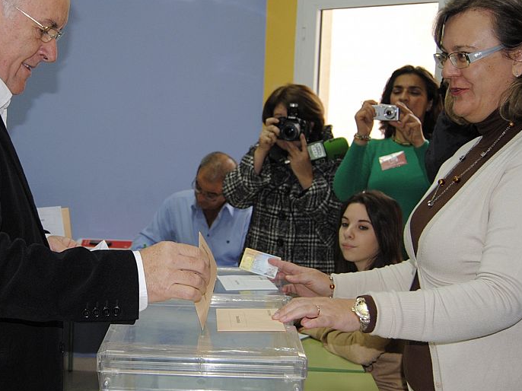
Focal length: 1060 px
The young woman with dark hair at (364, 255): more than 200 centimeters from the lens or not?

Yes.

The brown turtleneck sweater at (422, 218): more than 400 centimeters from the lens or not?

No.

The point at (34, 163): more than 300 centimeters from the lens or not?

Yes.

